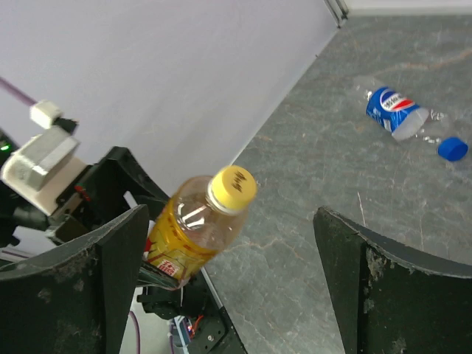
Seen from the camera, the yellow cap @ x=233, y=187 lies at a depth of 20 centimeters.
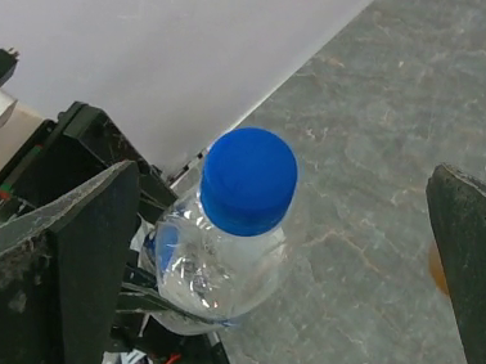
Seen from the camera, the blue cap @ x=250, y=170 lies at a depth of 16 centimeters.
